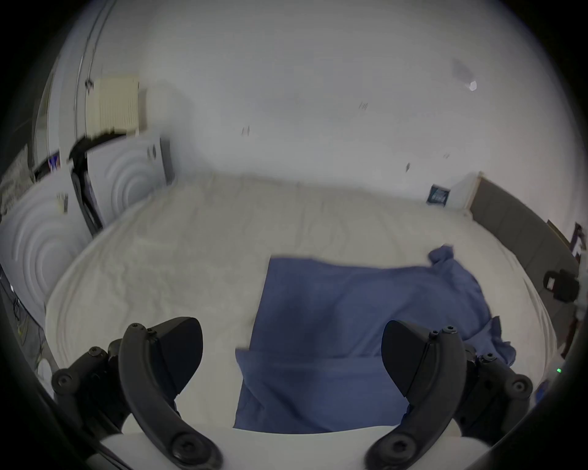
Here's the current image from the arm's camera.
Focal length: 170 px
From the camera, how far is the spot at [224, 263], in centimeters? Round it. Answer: 39 centimeters
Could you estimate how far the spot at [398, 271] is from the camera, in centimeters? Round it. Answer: 39 centimeters
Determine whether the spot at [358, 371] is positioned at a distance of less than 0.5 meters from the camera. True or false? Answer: true
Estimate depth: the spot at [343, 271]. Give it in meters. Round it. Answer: 0.39 meters
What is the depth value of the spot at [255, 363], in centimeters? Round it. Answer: 22 centimeters
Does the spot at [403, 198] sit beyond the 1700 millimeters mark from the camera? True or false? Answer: false
